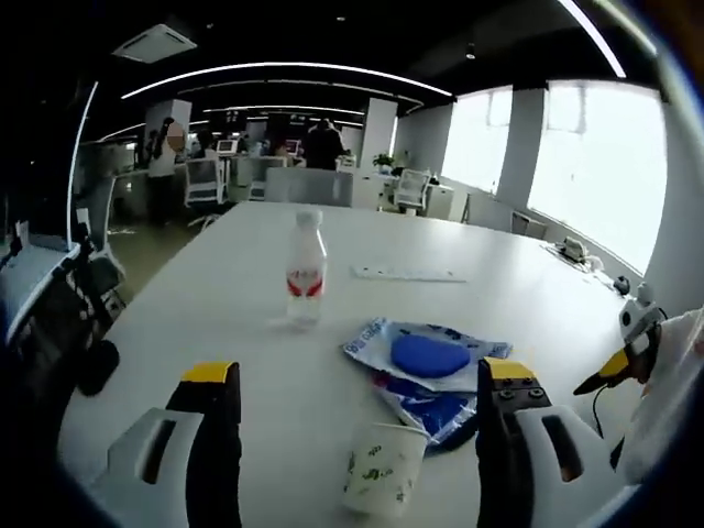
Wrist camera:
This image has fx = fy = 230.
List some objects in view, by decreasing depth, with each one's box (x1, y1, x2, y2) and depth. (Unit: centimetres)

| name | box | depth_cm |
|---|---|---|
| green potted plant | [373, 153, 394, 174] | 346.1 |
| office chair | [393, 169, 431, 213] | 320.7 |
| computer monitor | [285, 140, 300, 156] | 289.5 |
| computer monitor | [217, 140, 238, 155] | 272.7 |
| office chair | [185, 160, 224, 231] | 210.5 |
| office chair | [264, 167, 353, 207] | 106.6 |
| clear plastic bottle | [286, 210, 327, 326] | 28.4 |
| blue oval object | [391, 336, 471, 378] | 26.4 |
| blue plastic package | [374, 373, 476, 448] | 20.0 |

